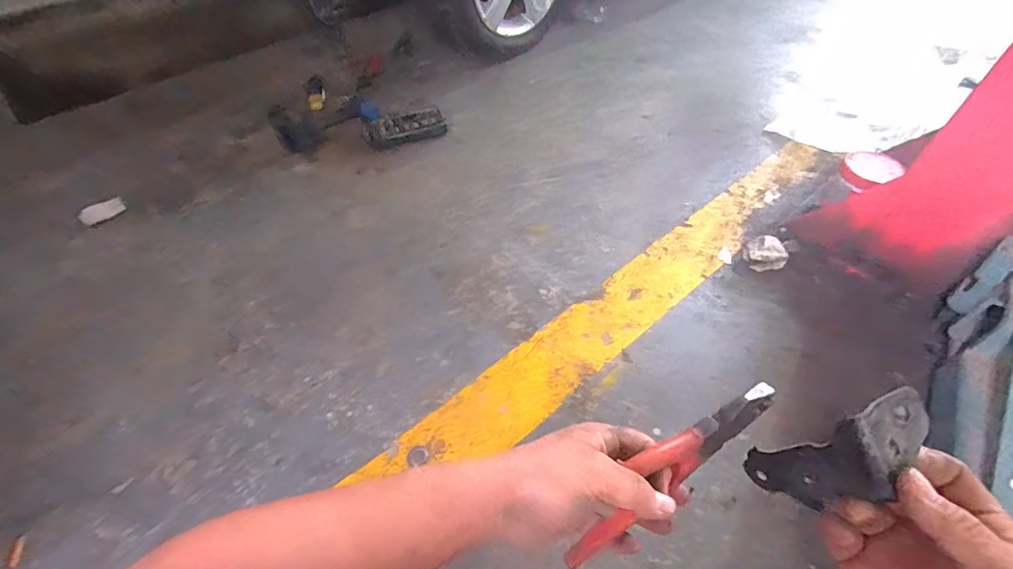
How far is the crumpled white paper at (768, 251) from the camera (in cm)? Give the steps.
Edges: (741, 254), (789, 254)
Physical size ≈ 9.7 cm
Apparent size = 789 − 741 = 48 px
Focal length ≈ 470 px
Distance from the camera = focal length × physical size ÷ apparent size = 470 × 9.7 ÷ 48 = 95.0 cm
